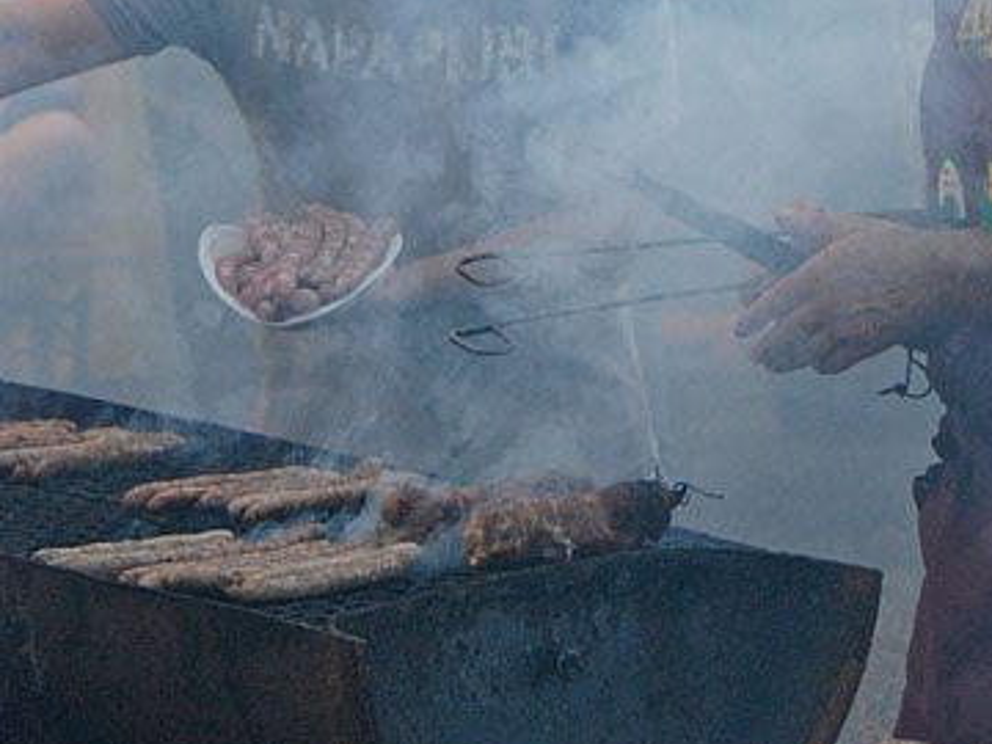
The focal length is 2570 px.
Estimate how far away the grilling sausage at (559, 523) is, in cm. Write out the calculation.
Edge pixels: (461, 527), (682, 502)
Physical size ≈ 26.6 cm
Apparent size = sqrt((682 - 461)^2 + (527 - 502)^2) = 222 px
Distance = focal length * physical size / apparent size = 2570 * 26.6 / 222 = 307.9 cm
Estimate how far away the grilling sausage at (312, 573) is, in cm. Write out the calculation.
Edge pixels: (227, 598), (423, 553)
Physical size ≈ 23.5 cm
Apparent size = sqrt((423 - 227)^2 + (598 - 553)^2) = 201 px
Distance = focal length * physical size / apparent size = 2570 * 23.5 / 201 = 300.5 cm
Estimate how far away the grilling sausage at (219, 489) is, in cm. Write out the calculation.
Edge pixels: (120, 502), (344, 476)
Physical size ≈ 30.8 cm
Apparent size = sqrt((344 - 120)^2 + (502 - 476)^2) = 226 px
Distance = focal length * physical size / apparent size = 2570 * 30.8 / 226 = 350.2 cm
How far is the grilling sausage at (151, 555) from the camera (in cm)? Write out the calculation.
Edge pixels: (45, 565), (240, 542)
Physical size ≈ 24.2 cm
Apparent size = sqrt((240 - 45)^2 + (565 - 542)^2) = 196 px
Distance = focal length * physical size / apparent size = 2570 * 24.2 / 196 = 317.3 cm
